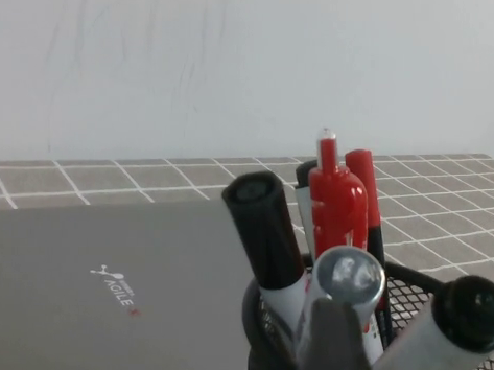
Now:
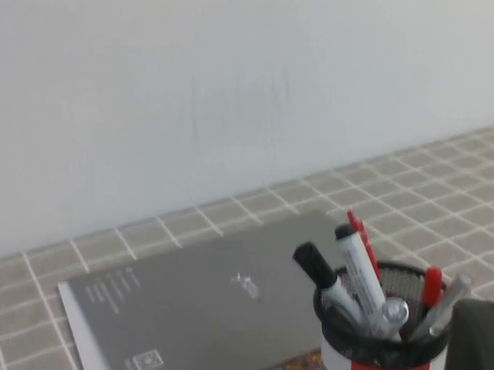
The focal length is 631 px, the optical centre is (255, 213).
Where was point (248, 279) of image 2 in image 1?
[119, 276]
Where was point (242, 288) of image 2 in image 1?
[107, 290]
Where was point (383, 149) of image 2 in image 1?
hidden
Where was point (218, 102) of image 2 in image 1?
[122, 11]
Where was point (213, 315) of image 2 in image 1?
[47, 326]
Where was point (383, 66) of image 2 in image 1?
[347, 37]
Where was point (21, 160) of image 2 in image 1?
out of view
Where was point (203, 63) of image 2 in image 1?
out of view
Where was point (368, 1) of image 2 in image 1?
out of view
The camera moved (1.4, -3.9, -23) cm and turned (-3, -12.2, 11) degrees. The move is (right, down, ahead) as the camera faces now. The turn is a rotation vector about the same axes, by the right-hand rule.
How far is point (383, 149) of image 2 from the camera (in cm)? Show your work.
In image 1: hidden, so can't triangulate
Depth ≈ 84.9 cm
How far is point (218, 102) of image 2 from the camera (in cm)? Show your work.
In image 1: (122, 11)
Lens distortion: small
With the camera's turn undone = (122, 11) rotated by (3, 12.2, -11) degrees = (218, -4)
Disparity in y = -4 − 102 = -106 px
Pixels from centre = -4 − 213 = -217 px
Depth = (focal length × move down − pixels from centre × move ahead) ÷ disparity = (631 × (-3.9) − (-217) × (-23)) ÷ (-106) = (-2460.9 − 4991) ÷ (-106) = -7451.9 ÷ (-106) = 70.3 cm
